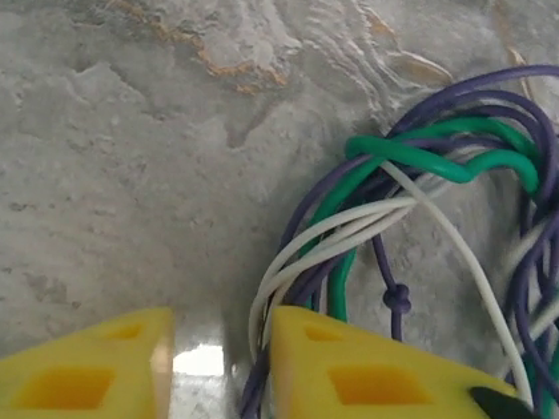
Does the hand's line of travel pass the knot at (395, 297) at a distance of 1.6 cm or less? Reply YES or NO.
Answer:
NO
